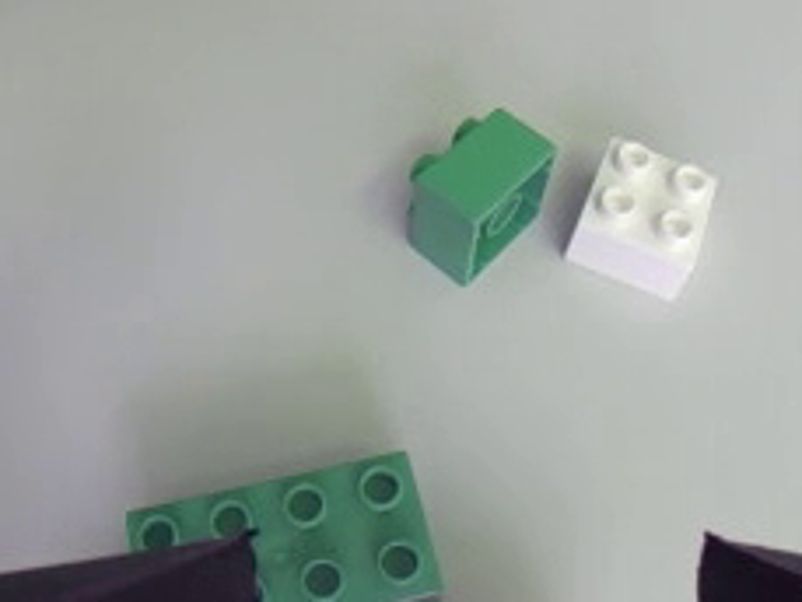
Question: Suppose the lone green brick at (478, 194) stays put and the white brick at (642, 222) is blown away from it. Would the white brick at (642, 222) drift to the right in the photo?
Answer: Yes.

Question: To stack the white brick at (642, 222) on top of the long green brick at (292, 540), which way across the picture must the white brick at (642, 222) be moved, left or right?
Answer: Left.

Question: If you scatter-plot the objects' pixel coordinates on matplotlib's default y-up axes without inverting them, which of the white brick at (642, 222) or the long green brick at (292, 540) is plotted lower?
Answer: The white brick.

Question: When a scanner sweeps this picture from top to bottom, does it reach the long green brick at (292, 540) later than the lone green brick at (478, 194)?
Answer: Yes.

